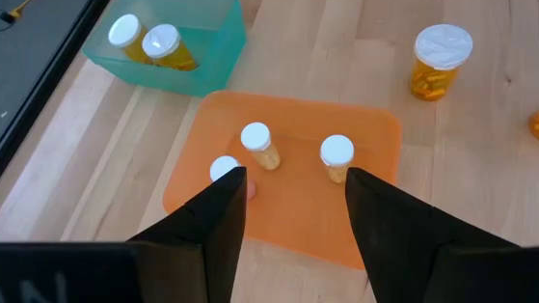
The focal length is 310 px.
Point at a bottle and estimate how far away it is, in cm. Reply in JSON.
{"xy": [443, 45], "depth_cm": 27.6}
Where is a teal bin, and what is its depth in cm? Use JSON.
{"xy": [201, 9], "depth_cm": 42.2}
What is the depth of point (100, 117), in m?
0.43
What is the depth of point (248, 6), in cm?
46.1
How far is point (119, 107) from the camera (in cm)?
43.0
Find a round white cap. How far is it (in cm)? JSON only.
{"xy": [125, 28], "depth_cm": 38.5}
